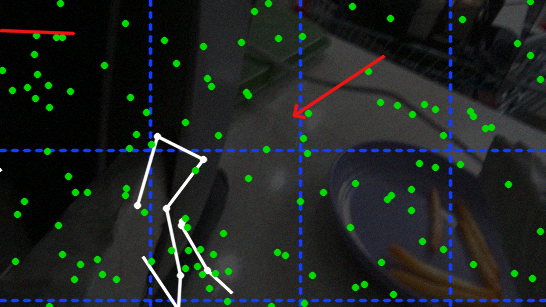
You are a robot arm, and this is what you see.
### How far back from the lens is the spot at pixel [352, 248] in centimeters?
32.5

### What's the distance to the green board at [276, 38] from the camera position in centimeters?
54.1

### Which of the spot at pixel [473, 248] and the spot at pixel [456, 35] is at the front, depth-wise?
spot at pixel [473, 248]

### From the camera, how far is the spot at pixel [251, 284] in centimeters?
30.5

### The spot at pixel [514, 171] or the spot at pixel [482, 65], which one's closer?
spot at pixel [514, 171]

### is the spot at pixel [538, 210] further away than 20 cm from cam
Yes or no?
No.

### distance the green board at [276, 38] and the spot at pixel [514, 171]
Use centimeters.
45.9

